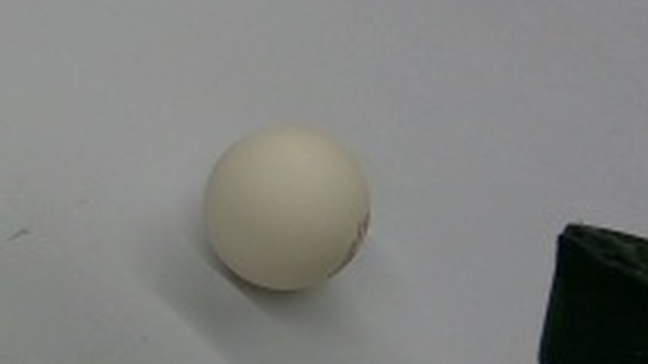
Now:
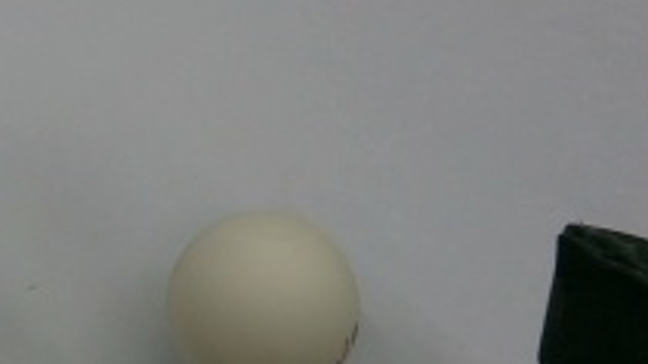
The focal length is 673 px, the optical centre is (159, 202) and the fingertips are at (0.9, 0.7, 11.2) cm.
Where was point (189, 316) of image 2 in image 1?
[222, 211]
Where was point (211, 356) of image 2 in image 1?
[240, 246]
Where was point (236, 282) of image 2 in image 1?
[263, 182]
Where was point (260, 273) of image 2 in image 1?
[285, 175]
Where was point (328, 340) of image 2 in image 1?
[344, 228]
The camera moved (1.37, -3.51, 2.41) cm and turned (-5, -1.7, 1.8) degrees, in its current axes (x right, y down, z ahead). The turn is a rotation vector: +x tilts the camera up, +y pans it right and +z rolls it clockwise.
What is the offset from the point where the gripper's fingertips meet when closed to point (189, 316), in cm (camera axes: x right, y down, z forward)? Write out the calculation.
In image 1: (222, 211)
Lens distortion: small
With the camera's turn undone = (222, 211) rotated by (5, 1.7, -1.8) degrees = (242, 150)
Shift in y = 150 - 316 = -166 px
Pixels from centre = 150 - 202 = -52 px
Depth = (focal length * move down - pixels from centre * move ahead) / shift = (673 * (-3.51) - (-52) * 2.41) / (-166) = (-2362.23 - (-125.32)) / (-166) = -2236.91 / (-166) = 13.5 cm
Right of the camera = (x - centre x) * depth / focal length = (189 - 159) * 13.5 / 673 = 0.6 cm
Down from the camera = (y - centre y) * depth / focal length = (316 - 202) * 13.5 / 673 = 2.3 cm
From the fingertips = (right, down, depth) - fingertips = (0.6, 2.3, 13.5) - (0.9, 0.7, 11.2) = (-0.3, 1.6, 2.3) cm
Is that point where the fingertips would close? no
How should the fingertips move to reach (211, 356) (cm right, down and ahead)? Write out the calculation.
In image 1: (240, 246)
Lens distortion: small
With the camera's turn undone = (240, 246) rotated by (5, 1.7, -1.8) degrees = (261, 184)
Shift in y = 184 - 356 = -172 px
Pixels from centre = 184 - 202 = -18 px
Depth = (focal length * move down - pixels from centre * move ahead) / shift = (673 * (-3.51) - (-18) * 2.41) / (-172) = (-2362.23 - (-43.38)) / (-172) = -2318.85 / (-172) = 13.5 cm
Right of the camera = (x - centre x) * depth / focal length = (211 - 159) * 13.5 / 673 = 1.0 cm
Down from the camera = (y - centre y) * depth / focal length = (356 - 202) * 13.5 / 673 = 3.1 cm
From the fingertips = (right, down, depth) - fingertips = (1.0, 3.1, 13.5) - (0.9, 0.7, 11.2) = (0.1, 2.4, 2.3) cm
Is that point where the fingertips would close? no
